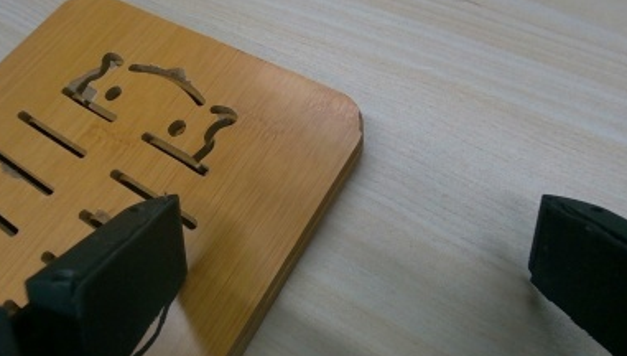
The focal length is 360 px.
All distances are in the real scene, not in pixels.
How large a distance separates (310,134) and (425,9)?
0.075 m

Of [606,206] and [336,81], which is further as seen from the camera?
[336,81]

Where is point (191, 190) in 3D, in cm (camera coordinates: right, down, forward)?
(-3.7, 0.4, 10.9)

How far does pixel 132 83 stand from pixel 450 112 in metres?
0.111

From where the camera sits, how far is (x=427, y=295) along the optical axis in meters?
0.099

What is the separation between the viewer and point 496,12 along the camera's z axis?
0.441 ft

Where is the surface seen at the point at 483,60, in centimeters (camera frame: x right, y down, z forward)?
(6.1, -4.2, 12.7)

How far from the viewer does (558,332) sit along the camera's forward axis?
0.091 metres

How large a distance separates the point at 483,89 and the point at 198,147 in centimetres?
9.8

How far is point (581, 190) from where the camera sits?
0.104m

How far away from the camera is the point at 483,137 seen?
0.115 m

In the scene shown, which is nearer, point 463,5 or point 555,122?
point 555,122

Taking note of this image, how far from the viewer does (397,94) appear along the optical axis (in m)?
0.126

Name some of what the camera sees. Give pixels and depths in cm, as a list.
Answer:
- wooden board (247, 157): 11.0 cm

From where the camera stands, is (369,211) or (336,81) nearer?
(369,211)

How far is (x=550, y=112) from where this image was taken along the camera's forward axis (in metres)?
0.115

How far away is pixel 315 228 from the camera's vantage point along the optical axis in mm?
108

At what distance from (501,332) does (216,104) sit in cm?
10.8
